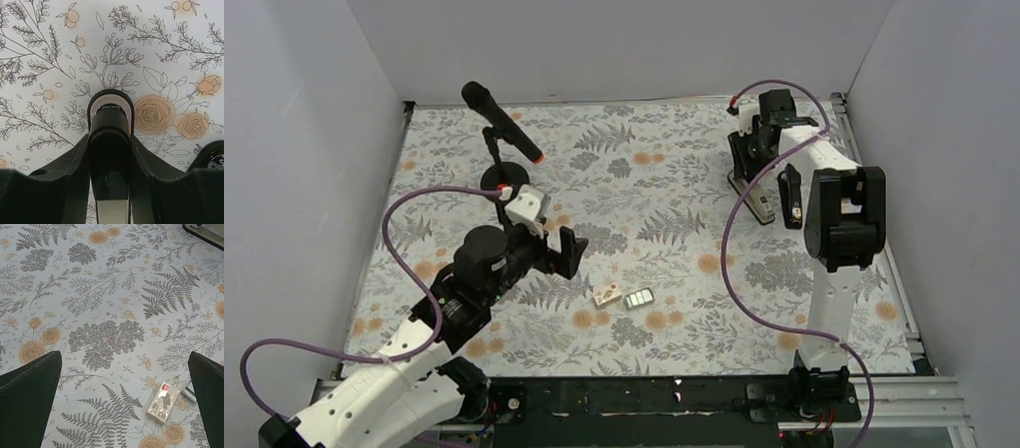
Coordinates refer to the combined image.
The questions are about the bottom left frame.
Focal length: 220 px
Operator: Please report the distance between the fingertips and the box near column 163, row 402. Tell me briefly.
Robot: The straight-line distance between the gripper tips and the box near column 163, row 402 is 0.202m.
